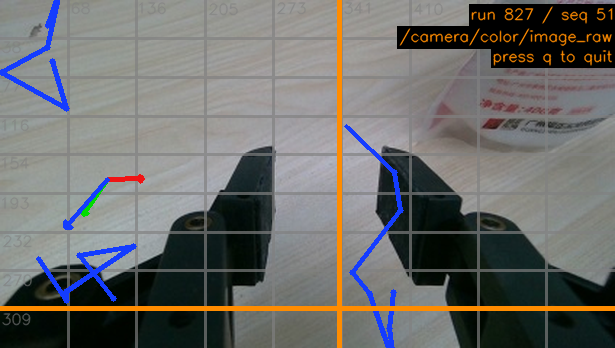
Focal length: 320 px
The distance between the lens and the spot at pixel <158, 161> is 166 millimetres.
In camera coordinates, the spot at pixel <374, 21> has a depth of 240 millimetres.
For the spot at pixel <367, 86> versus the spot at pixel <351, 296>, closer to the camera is the spot at pixel <351, 296>.
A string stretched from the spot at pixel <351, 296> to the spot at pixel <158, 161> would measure 118 millimetres.
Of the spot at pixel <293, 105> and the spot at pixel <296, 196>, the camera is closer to the spot at pixel <296, 196>.
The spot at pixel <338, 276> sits 140 millimetres from the camera.
